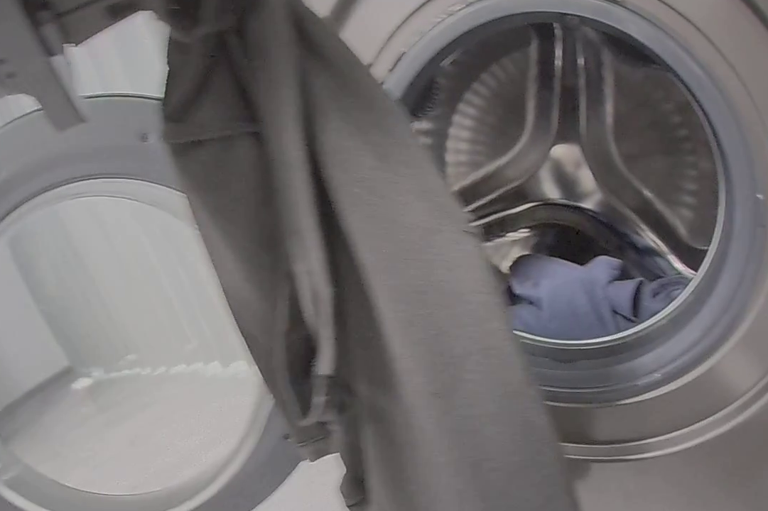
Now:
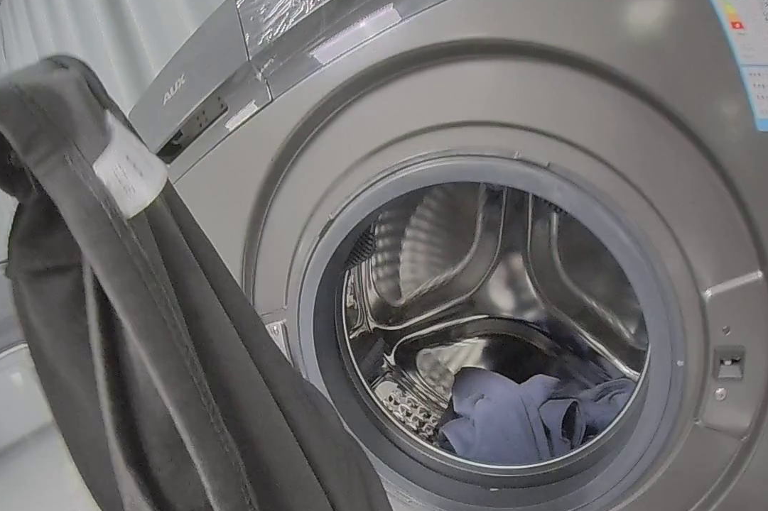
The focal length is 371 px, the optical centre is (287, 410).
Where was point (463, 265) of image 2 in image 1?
[513, 154]
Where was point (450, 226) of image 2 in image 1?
[498, 115]
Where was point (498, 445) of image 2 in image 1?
[567, 321]
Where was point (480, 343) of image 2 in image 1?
[534, 237]
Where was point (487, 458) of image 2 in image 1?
[556, 335]
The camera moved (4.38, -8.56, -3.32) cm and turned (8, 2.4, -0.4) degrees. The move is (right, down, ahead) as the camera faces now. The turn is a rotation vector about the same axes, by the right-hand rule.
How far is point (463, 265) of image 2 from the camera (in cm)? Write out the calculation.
In image 1: (513, 154)
Lens distortion: too large to triangulate
Depth: about 48.6 cm
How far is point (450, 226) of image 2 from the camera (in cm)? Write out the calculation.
In image 1: (498, 115)
Lens distortion: too large to triangulate
Depth: about 47.9 cm
